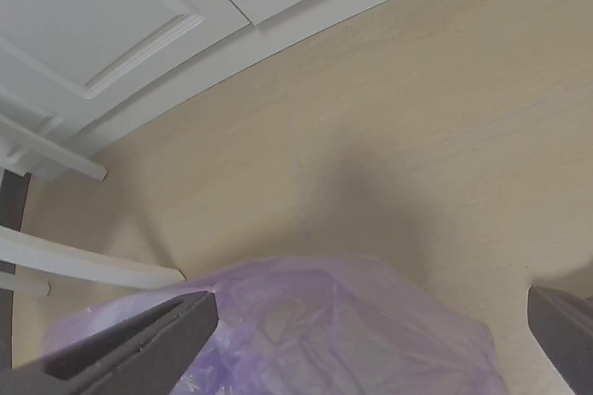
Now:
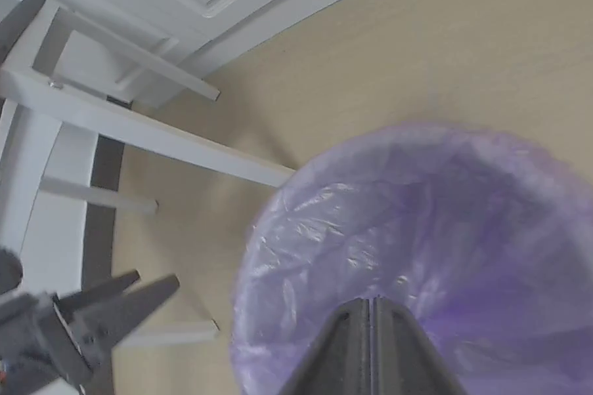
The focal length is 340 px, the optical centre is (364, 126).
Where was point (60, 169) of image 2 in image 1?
out of view
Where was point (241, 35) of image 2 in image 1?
[125, 116]
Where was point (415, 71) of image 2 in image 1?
[284, 164]
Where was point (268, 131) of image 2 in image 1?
[148, 221]
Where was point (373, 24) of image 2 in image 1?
[249, 110]
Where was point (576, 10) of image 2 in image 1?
[449, 96]
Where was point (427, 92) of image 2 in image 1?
[294, 188]
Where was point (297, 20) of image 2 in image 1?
[180, 101]
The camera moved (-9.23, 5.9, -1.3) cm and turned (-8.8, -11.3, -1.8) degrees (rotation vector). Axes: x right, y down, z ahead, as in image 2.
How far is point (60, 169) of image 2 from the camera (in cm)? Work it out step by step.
Same point in image 1: out of view, so can't triangulate
Depth ~ 74.7 cm
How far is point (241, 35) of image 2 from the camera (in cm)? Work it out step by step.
Same point in image 1: (125, 116)
Lens distortion: too large to triangulate
Depth ~ 67.2 cm
